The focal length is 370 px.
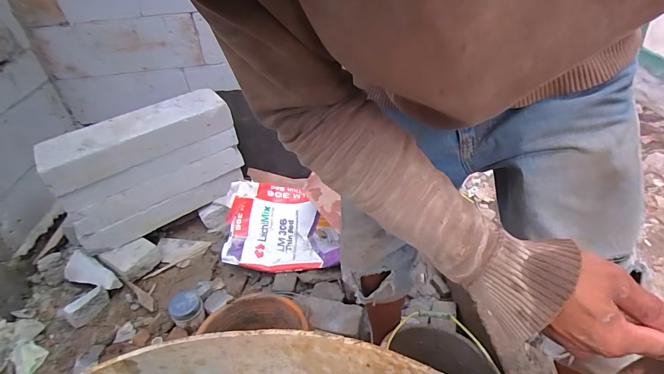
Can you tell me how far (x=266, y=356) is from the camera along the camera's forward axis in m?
0.57

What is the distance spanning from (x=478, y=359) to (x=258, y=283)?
718 millimetres

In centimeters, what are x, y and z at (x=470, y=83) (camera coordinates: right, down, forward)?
(9.5, -7.1, 25.5)

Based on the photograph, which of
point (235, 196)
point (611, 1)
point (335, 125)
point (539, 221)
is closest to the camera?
point (611, 1)

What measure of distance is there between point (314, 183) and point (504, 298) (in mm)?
1059

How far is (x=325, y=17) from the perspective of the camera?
23.5cm

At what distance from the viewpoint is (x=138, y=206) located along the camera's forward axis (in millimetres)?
1199

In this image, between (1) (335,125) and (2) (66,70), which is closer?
(1) (335,125)

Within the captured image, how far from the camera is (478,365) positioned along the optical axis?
0.81 meters

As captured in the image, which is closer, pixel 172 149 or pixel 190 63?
pixel 172 149

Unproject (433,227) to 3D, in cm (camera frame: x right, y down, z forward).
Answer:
(8.7, 3.4, 31.4)

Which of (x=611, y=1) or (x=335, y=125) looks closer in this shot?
(x=611, y=1)

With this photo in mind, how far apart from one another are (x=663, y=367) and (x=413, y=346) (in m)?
0.56

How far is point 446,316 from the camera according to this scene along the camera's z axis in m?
0.89

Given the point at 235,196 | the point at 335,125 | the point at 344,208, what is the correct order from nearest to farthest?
the point at 335,125
the point at 344,208
the point at 235,196

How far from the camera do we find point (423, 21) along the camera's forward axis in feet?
0.68

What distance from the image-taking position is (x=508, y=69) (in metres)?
0.24

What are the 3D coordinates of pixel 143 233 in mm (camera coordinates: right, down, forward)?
(-666, 164, 1305)

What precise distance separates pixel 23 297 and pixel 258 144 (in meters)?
0.93

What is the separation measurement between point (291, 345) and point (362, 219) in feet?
0.76

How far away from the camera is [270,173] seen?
1555 millimetres

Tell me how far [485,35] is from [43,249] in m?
1.47

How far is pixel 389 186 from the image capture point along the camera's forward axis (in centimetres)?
33.0
